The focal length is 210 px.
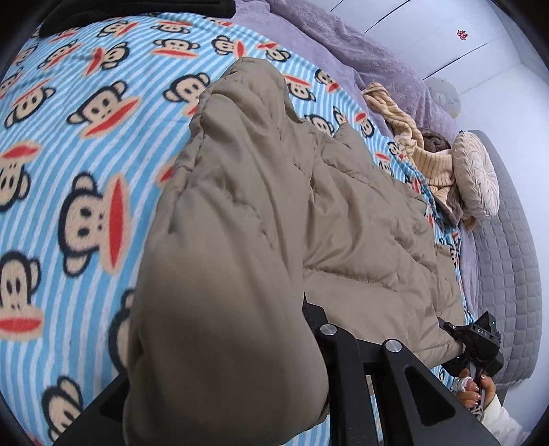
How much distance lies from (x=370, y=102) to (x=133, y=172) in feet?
2.373

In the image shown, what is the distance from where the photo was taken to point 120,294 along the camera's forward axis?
0.396 feet

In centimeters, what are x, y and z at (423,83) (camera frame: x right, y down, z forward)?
(63.5, -65.1, 56.4)

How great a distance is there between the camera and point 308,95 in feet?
1.137

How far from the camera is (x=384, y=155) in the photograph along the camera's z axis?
47.3cm

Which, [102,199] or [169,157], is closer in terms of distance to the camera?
[102,199]

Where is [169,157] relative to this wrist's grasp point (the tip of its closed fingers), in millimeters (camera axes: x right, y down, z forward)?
(-100, -106, 41)

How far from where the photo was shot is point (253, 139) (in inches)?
4.86

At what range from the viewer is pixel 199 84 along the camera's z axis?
21.0cm

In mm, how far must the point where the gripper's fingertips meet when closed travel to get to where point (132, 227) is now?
122

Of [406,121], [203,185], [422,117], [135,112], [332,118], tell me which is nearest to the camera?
[203,185]

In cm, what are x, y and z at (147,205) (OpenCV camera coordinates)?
(-10.7, -2.4, 15.1)

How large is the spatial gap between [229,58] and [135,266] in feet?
1.128

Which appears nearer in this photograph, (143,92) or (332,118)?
(143,92)

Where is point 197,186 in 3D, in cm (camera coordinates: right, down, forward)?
(-3.8, -2.3, 9.7)

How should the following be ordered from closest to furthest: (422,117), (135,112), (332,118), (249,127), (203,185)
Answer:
1. (203,185)
2. (249,127)
3. (135,112)
4. (332,118)
5. (422,117)

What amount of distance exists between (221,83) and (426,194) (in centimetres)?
65.9

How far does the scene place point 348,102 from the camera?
1.419 ft

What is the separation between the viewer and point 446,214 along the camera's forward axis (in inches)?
21.70

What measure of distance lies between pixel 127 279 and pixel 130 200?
65 mm

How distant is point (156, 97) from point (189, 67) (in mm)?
84

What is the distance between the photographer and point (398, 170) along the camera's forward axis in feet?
1.612

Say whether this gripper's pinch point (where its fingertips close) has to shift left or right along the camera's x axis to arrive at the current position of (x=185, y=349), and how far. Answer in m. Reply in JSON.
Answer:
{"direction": "left", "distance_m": 0.027}

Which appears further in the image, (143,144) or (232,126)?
(143,144)

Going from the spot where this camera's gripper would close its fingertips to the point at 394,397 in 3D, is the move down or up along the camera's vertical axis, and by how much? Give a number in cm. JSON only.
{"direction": "down", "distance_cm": 1.7}

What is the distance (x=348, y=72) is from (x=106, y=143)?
0.769m

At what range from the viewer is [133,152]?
0.152m
